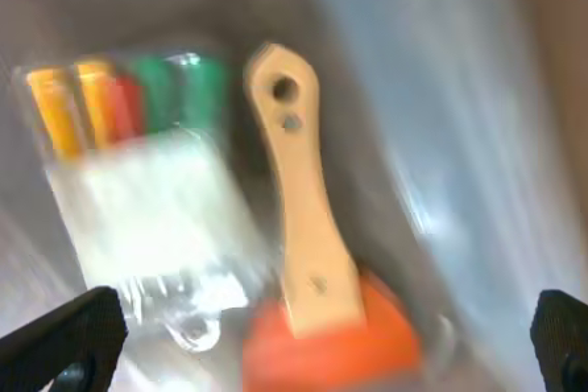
Operator: What's the spacing between the jaw tips and the wooden-handled scraper at (298, 221)?
[a] 76mm
[b] 146mm
[c] 39mm
Robot: a
